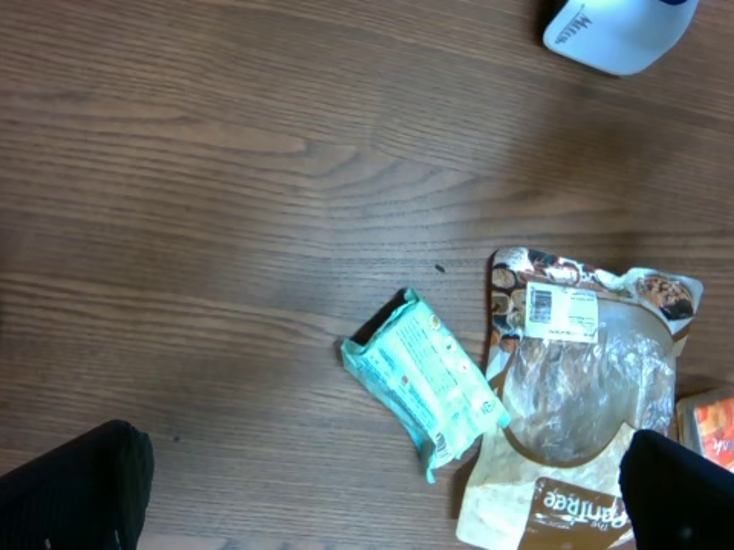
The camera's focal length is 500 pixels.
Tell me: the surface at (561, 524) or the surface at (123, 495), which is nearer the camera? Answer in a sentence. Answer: That's the surface at (123, 495).
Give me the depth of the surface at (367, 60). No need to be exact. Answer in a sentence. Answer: That's 37 cm.
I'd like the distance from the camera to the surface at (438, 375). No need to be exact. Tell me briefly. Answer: Close to 34 cm.
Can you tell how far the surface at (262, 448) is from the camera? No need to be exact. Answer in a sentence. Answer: I'd estimate 35 cm.
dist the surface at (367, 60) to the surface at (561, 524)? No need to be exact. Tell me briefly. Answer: approx 36 cm
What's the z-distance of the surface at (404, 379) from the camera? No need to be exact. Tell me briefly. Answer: Depth: 33 cm.
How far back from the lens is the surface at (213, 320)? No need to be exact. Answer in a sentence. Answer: That's 34 cm.
